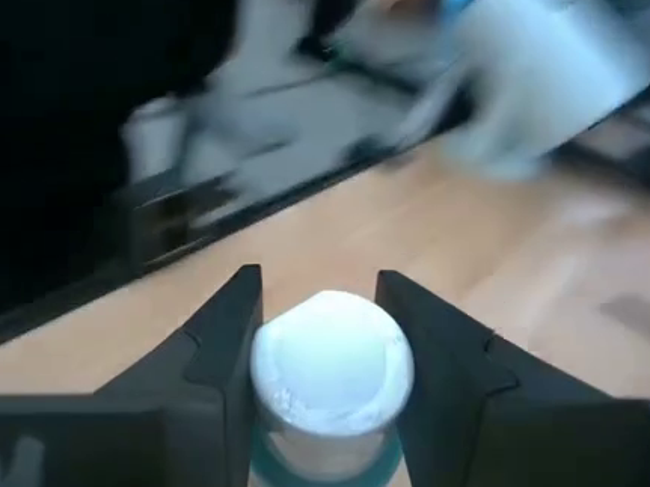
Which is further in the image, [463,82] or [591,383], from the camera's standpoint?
[463,82]

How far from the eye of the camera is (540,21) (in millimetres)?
431

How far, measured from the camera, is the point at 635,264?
0.42 m

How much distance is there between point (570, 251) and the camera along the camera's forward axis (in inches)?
16.46

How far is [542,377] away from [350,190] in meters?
0.38

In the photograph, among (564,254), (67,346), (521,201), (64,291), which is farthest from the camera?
(521,201)

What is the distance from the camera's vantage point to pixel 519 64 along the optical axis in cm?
43.6

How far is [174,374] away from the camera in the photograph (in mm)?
62

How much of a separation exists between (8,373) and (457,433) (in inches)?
9.50

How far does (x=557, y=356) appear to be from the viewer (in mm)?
313

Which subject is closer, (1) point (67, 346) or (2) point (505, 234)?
(1) point (67, 346)

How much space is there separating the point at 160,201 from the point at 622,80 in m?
0.40

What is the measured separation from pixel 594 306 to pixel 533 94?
19.2 centimetres

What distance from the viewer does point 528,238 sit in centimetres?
42.3

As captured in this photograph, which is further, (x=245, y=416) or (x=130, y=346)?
(x=130, y=346)

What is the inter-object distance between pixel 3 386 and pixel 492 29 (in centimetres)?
45.4

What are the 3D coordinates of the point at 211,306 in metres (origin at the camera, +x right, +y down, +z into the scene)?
(-0.020, 0.011, 0.084)

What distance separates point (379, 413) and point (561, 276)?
0.35 m

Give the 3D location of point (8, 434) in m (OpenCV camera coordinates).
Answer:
(-0.023, 0.014, 0.033)

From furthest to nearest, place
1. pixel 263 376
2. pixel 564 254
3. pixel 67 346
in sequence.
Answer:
pixel 564 254
pixel 67 346
pixel 263 376

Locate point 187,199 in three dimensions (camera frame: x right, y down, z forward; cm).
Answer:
(-8.6, -2.7, 30.0)

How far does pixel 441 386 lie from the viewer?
0.07m

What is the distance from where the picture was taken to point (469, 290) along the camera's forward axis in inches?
13.81
